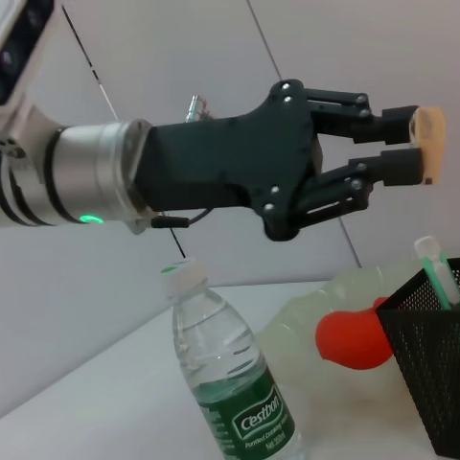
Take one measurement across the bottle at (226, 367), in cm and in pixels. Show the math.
Actual size ≈ 5.7 cm
Edges: (189, 385), (260, 351)
Size in pixels = √((260 - 189)² + (385 - 351)²) = 79 px
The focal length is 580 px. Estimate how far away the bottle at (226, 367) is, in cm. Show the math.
Distance from the camera = focal length · actual size / size in pixels = 580 · 5.7 / 79 = 41.8 cm
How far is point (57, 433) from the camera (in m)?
0.719
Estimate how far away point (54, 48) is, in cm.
98.0
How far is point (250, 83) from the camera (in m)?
0.773
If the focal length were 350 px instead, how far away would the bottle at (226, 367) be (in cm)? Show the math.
Distance from the camera = focal length · actual size / size in pixels = 350 · 5.7 / 79 = 25.3 cm
